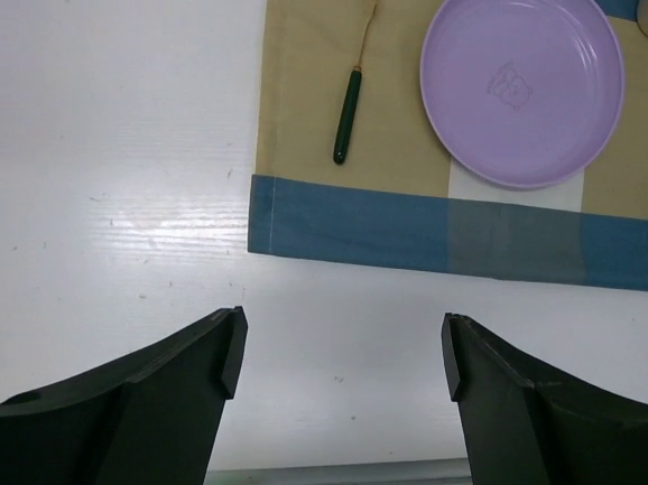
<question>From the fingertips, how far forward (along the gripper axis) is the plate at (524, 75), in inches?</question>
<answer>13.0 inches</answer>
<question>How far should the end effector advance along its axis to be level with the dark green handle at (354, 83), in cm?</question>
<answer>29.7 centimetres</answer>
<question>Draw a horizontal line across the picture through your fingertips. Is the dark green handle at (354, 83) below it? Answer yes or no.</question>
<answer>no</answer>
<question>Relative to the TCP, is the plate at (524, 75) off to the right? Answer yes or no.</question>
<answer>yes</answer>
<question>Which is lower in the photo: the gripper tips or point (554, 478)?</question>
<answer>point (554, 478)</answer>
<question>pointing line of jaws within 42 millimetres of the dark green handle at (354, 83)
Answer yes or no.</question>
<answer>no</answer>
